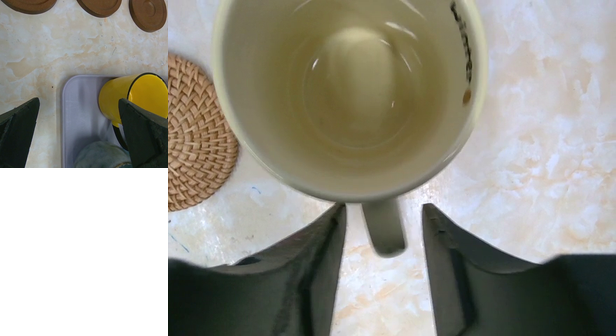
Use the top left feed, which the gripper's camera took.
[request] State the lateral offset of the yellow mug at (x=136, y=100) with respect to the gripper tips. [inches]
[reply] right: 4
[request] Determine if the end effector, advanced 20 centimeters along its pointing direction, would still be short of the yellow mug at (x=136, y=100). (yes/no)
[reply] No
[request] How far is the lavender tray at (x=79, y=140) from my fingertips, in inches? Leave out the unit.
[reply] 5
